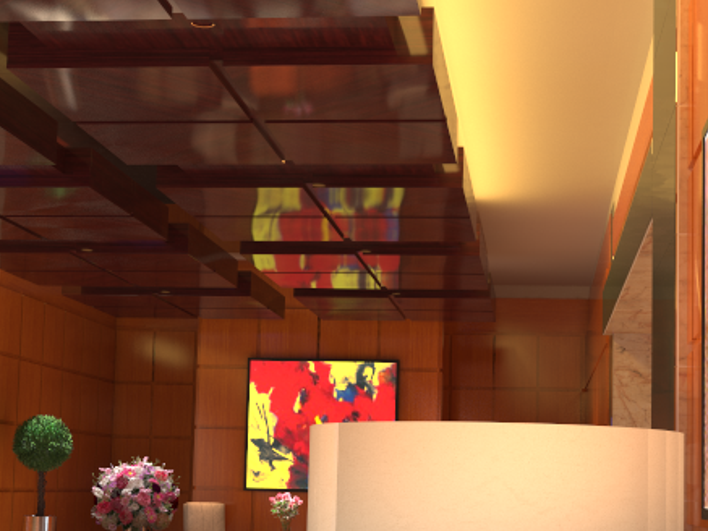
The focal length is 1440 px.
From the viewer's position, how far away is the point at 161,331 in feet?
69.9

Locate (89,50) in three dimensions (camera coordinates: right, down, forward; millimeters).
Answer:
(-1330, -1078, 7314)

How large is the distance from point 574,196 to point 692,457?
8.58 m

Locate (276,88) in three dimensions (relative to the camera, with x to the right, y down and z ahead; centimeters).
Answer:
(-41, -92, 757)

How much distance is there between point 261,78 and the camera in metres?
7.40

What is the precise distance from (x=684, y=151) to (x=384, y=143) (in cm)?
253

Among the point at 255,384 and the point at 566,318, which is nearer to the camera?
the point at 255,384

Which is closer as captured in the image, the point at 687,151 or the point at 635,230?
the point at 687,151

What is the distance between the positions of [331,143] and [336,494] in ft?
24.9

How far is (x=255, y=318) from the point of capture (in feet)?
58.8

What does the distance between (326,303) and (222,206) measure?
565 centimetres

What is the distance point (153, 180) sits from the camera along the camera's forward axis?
46.6 ft

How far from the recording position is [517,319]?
20710 millimetres

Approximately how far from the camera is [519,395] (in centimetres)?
2051

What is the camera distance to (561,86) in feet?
34.8

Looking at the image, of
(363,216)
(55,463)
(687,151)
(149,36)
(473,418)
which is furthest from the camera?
(473,418)

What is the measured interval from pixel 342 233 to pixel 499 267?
7.51m

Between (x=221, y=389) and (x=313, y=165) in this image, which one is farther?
(x=221, y=389)

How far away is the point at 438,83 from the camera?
746 cm

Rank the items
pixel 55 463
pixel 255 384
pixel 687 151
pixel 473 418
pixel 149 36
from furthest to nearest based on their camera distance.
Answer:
1. pixel 473 418
2. pixel 255 384
3. pixel 55 463
4. pixel 149 36
5. pixel 687 151

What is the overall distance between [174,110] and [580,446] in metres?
7.13

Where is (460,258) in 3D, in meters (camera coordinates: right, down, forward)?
(0.96, -0.06, 12.89)

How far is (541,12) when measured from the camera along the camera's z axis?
9001 millimetres
